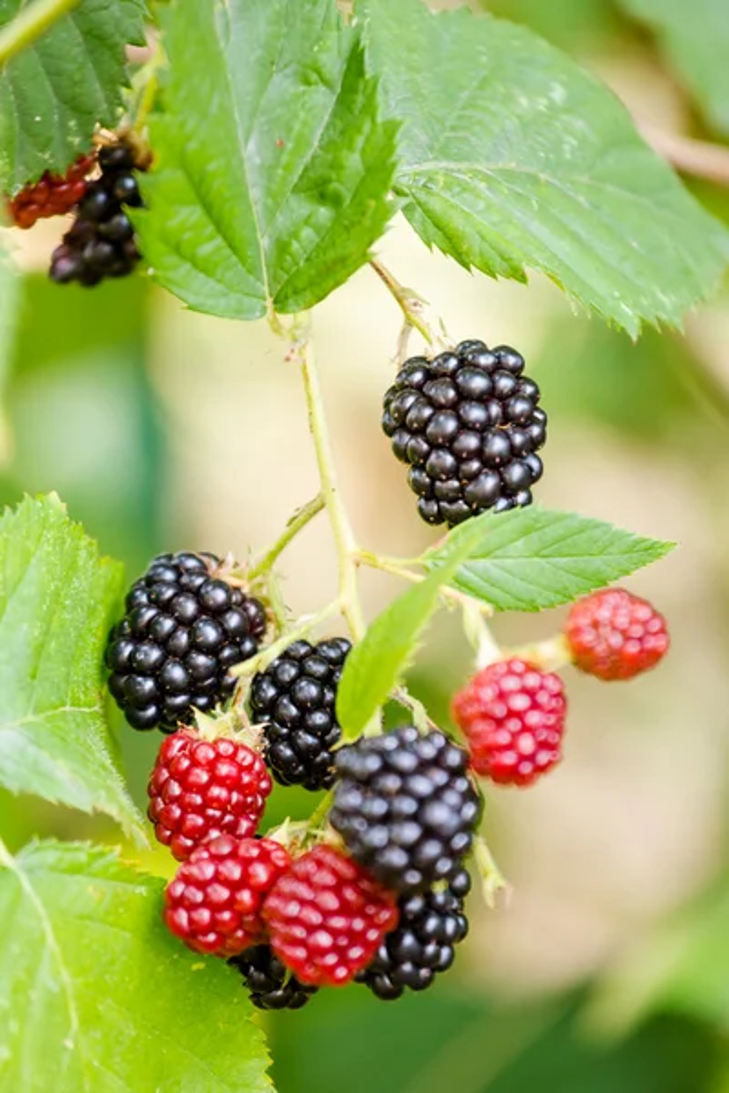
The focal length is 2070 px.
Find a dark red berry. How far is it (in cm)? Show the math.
Location: (102, 223)
Opposite edges: (81, 283), (130, 146)
Size in the image = √((130 - 81)² + (283 - 146)²) = 145 px
Actual size ≈ 2.1 cm
Depth = focal length × actual size / size in the image = 2070 × 2.1 / 145 = 30.0 cm
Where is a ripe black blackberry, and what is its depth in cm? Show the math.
Location: (181, 640)
Opposite edges: (135, 727), (221, 563)
Size in the image = √((221 - 135)² + (727 - 563)²) = 185 px
Actual size ≈ 2.3 cm
Depth = focal length × actual size / size in the image = 2070 × 2.3 / 185 = 25.7 cm
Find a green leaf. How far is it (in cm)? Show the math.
Location: (544, 558)
Opposite edges: (429, 567), (671, 547)
Size in the image = √((671 - 429)² + (567 - 547)²) = 243 px
Actual size ≈ 2.9 cm
Depth = focal length × actual size / size in the image = 2070 × 2.9 / 243 = 24.7 cm
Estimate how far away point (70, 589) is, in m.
0.255
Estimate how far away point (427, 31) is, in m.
0.302
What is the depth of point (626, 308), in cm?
28.5
